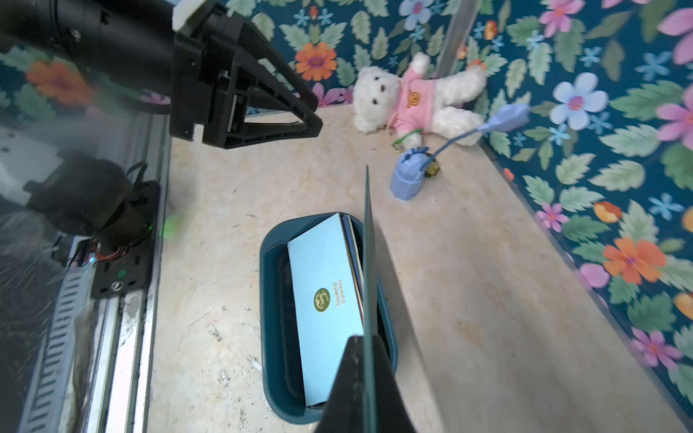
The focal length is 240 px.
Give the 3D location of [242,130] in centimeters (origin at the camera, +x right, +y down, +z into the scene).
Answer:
(-8.2, -5.5, 17.6)

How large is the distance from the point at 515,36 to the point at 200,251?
0.75m

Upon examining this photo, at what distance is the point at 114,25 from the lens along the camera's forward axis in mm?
137

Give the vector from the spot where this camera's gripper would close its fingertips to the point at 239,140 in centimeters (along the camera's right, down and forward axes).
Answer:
(-8.8, -10.0, 8.6)

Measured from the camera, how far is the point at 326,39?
0.56m

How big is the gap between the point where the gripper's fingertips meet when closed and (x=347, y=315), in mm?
232

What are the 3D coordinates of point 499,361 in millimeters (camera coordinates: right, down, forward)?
(224, 218, 378)

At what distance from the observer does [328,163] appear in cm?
56.0

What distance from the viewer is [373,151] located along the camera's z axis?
1.952ft

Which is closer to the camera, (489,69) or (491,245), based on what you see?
(491,245)

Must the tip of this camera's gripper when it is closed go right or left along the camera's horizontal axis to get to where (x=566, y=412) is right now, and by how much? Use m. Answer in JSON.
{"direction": "right", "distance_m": 0.303}

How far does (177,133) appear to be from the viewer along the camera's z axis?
161 mm

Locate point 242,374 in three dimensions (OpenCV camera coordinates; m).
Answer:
(-0.159, 0.214, 0.341)

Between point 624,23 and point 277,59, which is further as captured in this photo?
point 624,23

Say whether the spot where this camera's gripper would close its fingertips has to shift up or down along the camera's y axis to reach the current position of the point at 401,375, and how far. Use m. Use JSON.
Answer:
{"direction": "down", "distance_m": 0.175}

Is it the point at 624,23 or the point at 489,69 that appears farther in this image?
the point at 489,69

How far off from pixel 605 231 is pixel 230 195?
0.71 metres

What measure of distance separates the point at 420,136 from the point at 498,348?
43.1 cm

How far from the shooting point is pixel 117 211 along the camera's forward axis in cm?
36.1

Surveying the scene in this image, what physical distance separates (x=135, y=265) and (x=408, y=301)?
45.1 centimetres

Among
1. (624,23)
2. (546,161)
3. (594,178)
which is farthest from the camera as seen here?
(546,161)

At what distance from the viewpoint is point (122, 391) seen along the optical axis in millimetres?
320

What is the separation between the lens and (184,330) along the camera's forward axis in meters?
0.36

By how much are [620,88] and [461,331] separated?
0.44m

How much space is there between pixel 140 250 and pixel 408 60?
2.314 ft

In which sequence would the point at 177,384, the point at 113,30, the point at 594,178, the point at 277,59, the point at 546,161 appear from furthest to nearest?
the point at 546,161 > the point at 594,178 > the point at 177,384 > the point at 277,59 > the point at 113,30

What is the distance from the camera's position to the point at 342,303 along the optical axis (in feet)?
1.06
